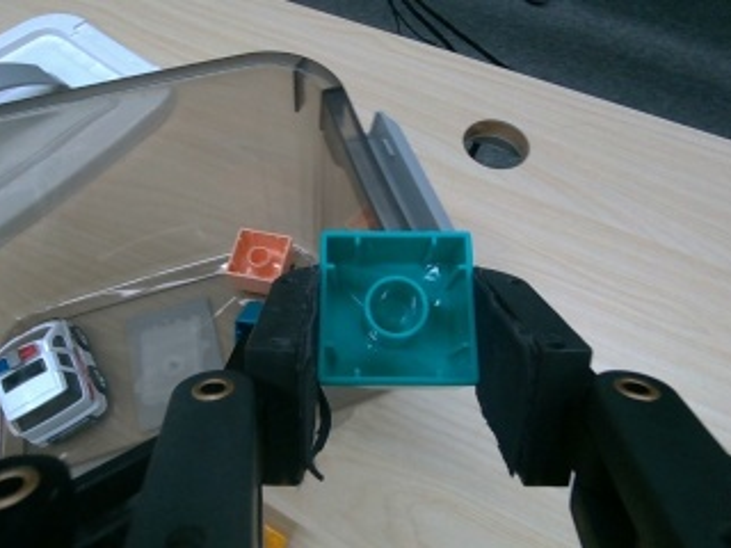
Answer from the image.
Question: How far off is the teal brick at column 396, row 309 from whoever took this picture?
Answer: ~101 millimeters

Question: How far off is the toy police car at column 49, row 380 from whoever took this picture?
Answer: ~234 millimeters

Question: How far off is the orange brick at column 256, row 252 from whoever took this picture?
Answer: ~291 millimeters

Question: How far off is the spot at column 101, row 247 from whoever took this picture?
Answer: ~281 millimeters

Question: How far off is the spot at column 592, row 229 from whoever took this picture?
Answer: ~339 millimeters

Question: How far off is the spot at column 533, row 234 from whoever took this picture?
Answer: ~335 millimeters

